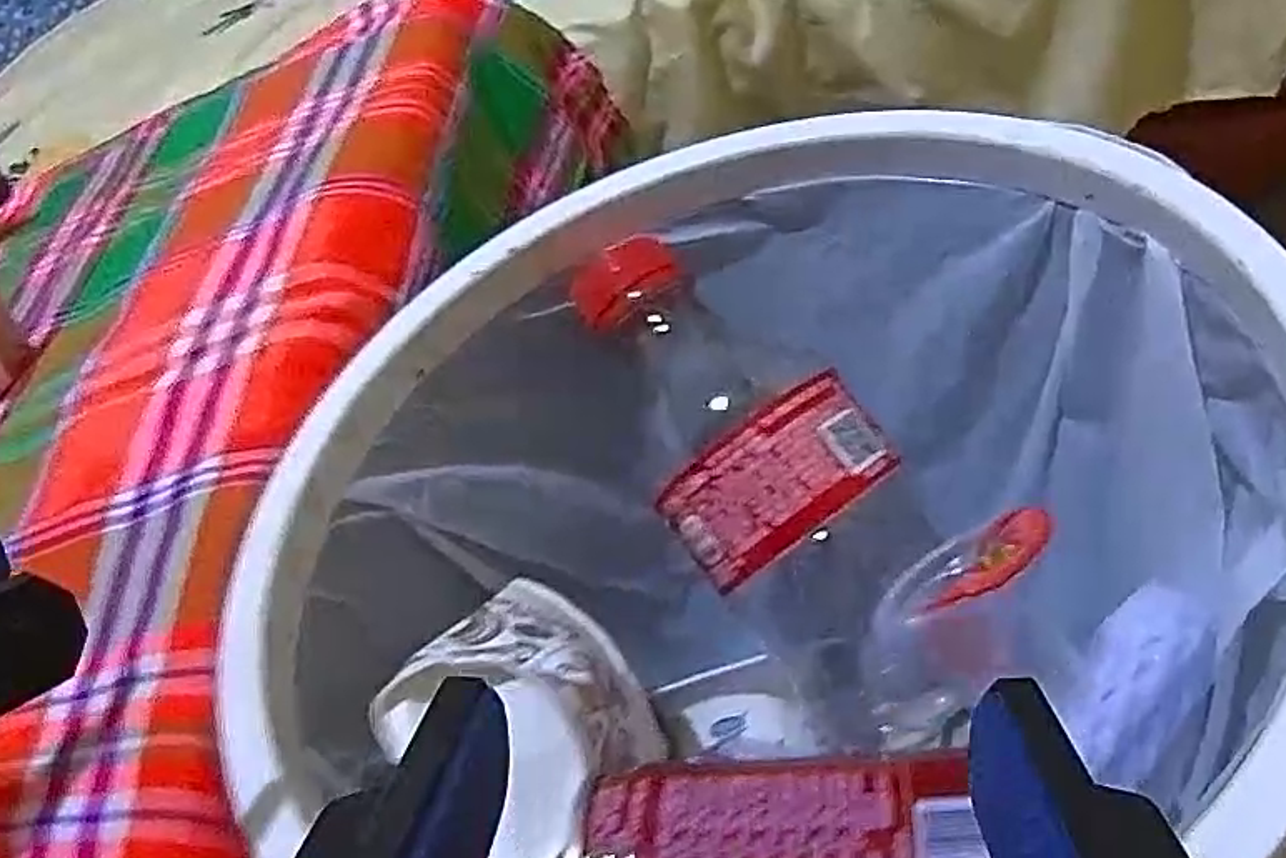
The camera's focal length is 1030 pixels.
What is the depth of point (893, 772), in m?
0.178
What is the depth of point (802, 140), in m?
0.276
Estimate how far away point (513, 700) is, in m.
0.199
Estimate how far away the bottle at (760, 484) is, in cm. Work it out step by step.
Actual size: about 5.6 cm
Edge pixels: (681, 540), (865, 412)
Apparent size = sqrt((865 - 681)^2 + (540 - 412)^2) = 224 px
Distance from the camera = focal length * actual size / apparent size = 1030 * 5.6 / 224 = 25.8 cm
